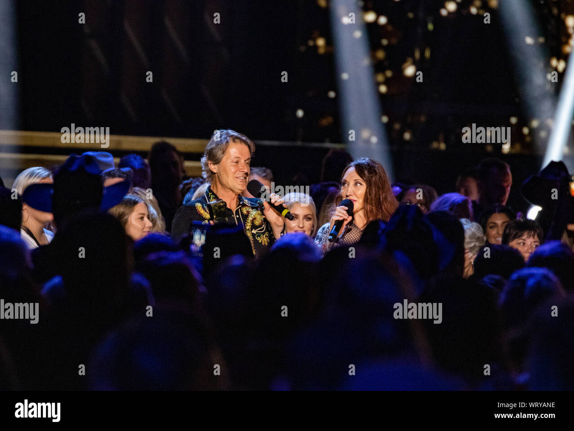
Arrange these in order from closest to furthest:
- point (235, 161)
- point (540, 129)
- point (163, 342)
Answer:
point (163, 342) → point (235, 161) → point (540, 129)

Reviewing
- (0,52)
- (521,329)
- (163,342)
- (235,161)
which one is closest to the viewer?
(163,342)

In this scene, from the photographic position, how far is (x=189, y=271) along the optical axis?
5.95 feet

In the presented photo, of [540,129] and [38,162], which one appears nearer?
[38,162]

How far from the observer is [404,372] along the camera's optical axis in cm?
164

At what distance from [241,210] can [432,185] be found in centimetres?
349

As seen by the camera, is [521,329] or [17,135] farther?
[17,135]

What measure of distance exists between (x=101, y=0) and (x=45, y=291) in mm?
4754

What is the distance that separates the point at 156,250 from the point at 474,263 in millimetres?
1273

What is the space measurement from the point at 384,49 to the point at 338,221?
417 centimetres

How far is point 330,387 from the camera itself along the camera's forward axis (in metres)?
1.76

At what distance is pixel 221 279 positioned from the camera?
173cm

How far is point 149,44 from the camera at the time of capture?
6274mm

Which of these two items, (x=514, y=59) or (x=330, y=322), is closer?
(x=330, y=322)

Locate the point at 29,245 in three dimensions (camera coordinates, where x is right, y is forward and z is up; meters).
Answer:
(-1.07, 2.83, -0.12)

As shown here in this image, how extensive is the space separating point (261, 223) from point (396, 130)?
150 inches

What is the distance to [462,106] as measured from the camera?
259 inches

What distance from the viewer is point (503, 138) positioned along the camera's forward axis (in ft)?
21.3

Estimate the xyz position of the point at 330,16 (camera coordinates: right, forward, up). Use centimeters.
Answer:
(41, 652, 189)

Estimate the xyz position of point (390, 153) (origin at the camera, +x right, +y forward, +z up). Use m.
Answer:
(0.94, 6.21, 0.56)

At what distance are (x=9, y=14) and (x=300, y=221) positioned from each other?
356 centimetres

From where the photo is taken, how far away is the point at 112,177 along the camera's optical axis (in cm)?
349
